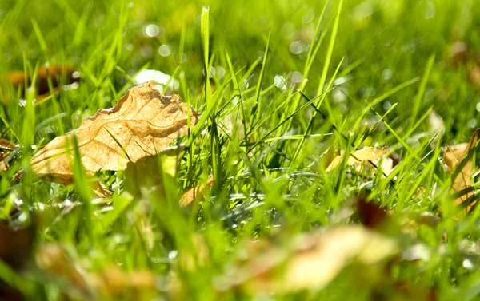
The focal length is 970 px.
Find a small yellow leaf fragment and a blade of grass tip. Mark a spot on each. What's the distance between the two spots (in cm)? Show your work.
Small yellow leaf fragment: at (307, 259), depth ≈ 28.1 cm
Blade of grass tip: at (210, 100), depth ≈ 39.1 cm
Gap in the image plane ≈ 6.0 cm
Depth gap = 39.1 − 28.1 = 11.0 cm
Distance = √(gap in the image plane² + depth gap²) = √(6.0² + 11.0²) = 12.5 cm
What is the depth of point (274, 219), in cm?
36.1
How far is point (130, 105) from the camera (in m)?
0.388
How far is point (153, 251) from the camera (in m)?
0.312
